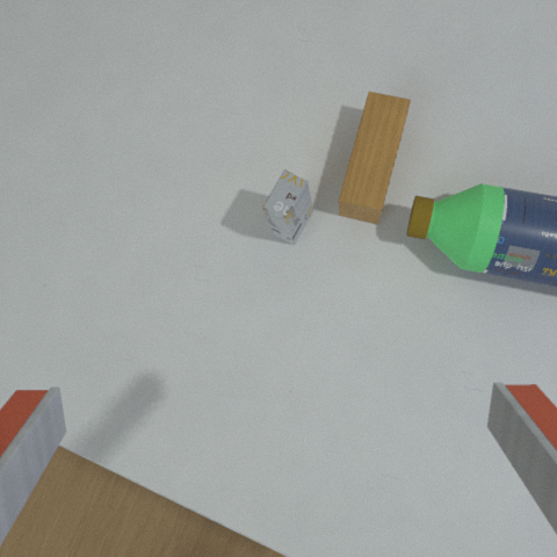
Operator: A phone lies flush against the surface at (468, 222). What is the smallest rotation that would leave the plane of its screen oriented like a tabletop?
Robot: 35 deg
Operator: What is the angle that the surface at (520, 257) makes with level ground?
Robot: 44 deg
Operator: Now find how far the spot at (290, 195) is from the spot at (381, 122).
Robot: 9.7 cm
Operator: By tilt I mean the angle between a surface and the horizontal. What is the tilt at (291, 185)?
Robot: 0 deg
